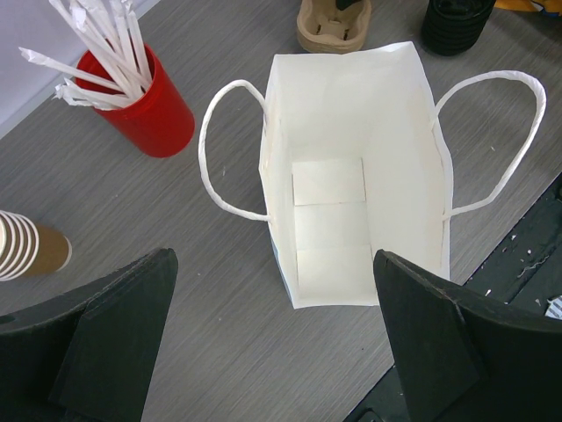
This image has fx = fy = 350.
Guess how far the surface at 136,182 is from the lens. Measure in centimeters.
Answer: 55.2 cm
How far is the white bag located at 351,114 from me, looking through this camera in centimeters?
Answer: 37.9 cm
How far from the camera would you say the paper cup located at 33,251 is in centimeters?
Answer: 44.4 cm
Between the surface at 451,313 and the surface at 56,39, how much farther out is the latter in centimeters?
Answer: 49.3 cm
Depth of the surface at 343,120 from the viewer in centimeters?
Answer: 39.1 cm
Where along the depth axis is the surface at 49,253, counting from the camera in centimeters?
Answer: 48.0 cm
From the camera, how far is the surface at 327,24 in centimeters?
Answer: 56.5 cm
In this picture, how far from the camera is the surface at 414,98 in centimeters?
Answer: 28.8 cm
